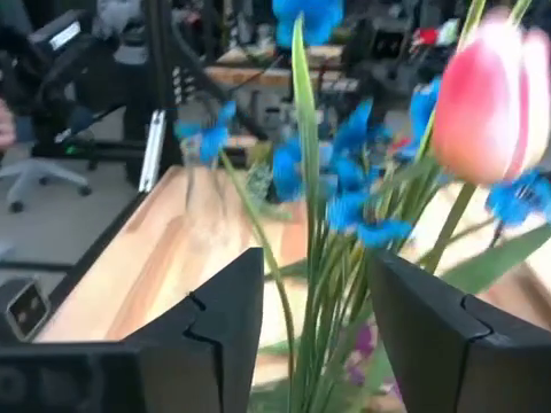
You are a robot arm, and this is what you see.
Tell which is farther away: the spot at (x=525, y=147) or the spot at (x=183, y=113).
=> the spot at (x=183, y=113)
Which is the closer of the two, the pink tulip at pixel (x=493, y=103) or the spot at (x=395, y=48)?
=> the pink tulip at pixel (x=493, y=103)
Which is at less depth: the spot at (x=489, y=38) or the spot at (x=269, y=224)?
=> the spot at (x=489, y=38)
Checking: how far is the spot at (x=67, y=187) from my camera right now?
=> approx. 96.1 inches
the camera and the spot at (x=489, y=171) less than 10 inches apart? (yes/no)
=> yes
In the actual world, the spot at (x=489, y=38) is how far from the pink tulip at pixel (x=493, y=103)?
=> approx. 0.7 inches
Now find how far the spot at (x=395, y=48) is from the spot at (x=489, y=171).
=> approx. 17.0 inches
